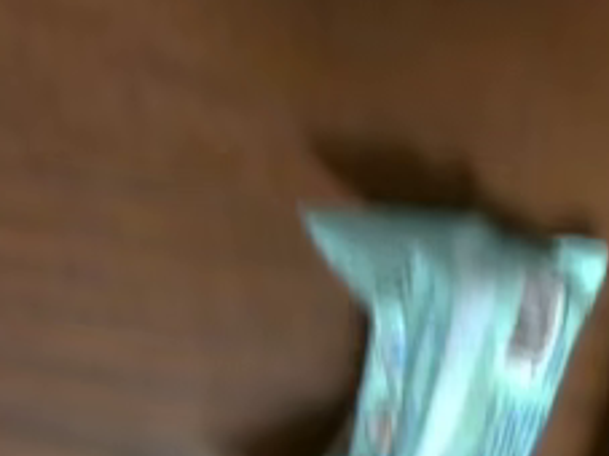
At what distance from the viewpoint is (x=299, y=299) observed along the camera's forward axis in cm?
24.1

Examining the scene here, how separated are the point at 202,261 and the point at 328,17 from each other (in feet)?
0.237

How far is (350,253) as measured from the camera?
0.668ft

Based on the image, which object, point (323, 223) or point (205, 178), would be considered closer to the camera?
point (323, 223)

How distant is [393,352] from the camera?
20.0 cm

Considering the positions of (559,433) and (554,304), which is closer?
(554,304)

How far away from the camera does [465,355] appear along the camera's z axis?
0.671ft

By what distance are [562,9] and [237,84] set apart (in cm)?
9.2

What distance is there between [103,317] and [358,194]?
0.072 m

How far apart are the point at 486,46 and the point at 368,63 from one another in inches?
1.31

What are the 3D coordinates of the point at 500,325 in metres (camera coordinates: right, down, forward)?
(0.048, 0.024, 0.210)

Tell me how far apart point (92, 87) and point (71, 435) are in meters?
0.088

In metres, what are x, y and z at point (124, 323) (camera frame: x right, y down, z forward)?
(-0.044, 0.025, 0.239)

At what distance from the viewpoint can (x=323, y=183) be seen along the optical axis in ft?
0.790

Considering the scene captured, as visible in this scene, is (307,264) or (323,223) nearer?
(323,223)

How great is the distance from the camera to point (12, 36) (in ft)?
0.778

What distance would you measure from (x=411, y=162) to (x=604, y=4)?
74 millimetres

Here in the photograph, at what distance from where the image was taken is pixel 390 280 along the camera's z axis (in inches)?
7.85

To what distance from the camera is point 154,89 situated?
0.239 meters

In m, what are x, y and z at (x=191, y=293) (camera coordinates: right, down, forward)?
(-0.027, 0.017, 0.239)

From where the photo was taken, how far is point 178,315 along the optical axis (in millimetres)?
239
